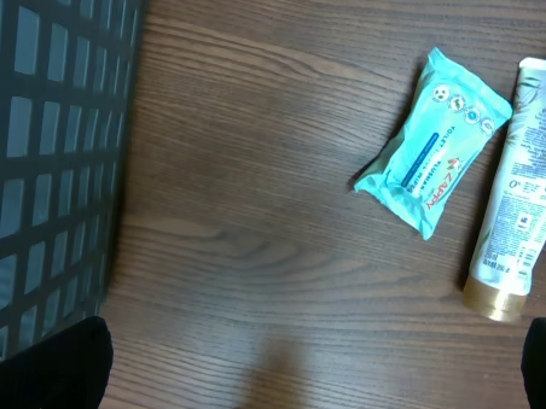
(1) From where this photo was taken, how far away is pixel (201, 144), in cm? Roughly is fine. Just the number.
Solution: 34
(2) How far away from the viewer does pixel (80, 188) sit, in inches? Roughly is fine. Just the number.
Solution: 10
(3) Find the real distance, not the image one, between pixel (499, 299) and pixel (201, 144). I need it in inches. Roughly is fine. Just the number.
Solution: 11
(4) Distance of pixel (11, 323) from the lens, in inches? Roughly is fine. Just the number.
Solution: 8
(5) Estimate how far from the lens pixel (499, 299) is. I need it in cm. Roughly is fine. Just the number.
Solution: 30
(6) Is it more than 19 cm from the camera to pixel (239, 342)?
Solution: Yes.
